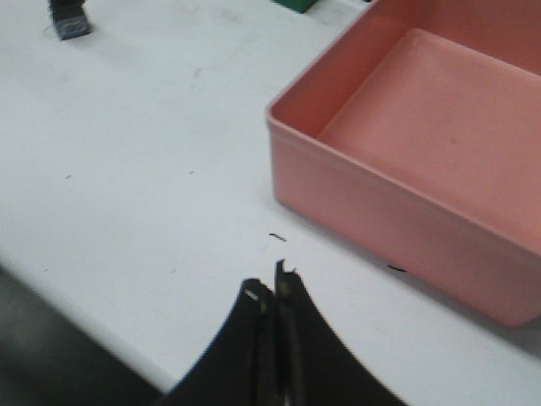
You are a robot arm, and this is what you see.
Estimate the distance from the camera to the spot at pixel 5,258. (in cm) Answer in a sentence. Its depth is about 38.0 cm.
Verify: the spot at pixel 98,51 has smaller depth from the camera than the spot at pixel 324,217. no
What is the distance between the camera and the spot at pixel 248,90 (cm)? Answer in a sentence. It's 50.3 cm away.
